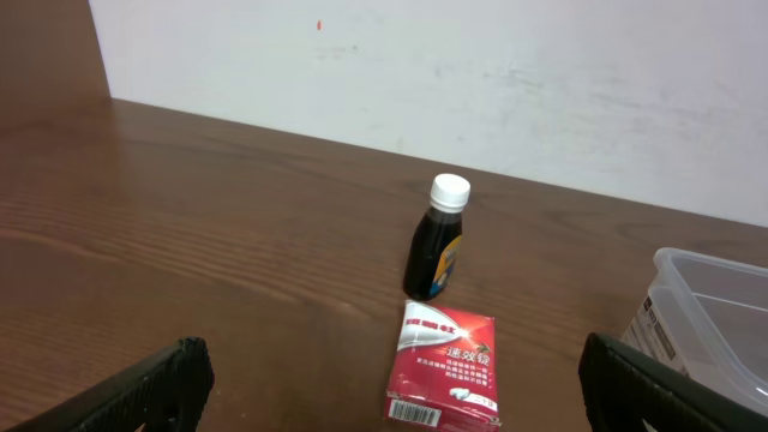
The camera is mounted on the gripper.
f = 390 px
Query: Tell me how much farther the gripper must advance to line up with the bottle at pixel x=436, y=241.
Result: 20.9 cm
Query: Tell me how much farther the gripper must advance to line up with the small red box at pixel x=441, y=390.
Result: 9.6 cm
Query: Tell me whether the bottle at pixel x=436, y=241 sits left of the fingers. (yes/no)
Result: No
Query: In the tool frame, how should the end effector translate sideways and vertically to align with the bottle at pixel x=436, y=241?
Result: 4.0 cm right; 8.8 cm down
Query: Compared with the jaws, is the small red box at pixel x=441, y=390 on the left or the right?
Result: Right
